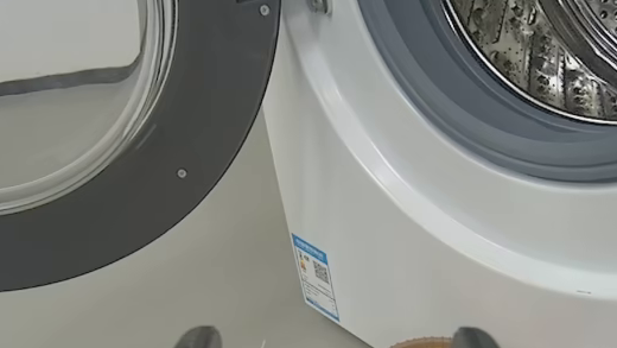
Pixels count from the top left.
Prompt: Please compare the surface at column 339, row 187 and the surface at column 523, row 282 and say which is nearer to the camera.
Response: The surface at column 523, row 282.

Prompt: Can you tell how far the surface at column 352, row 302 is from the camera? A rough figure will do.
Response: 66 centimetres.

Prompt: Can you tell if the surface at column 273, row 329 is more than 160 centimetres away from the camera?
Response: No.

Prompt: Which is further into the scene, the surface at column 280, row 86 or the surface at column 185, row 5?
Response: The surface at column 280, row 86.

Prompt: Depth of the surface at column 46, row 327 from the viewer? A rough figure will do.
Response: 84 centimetres.

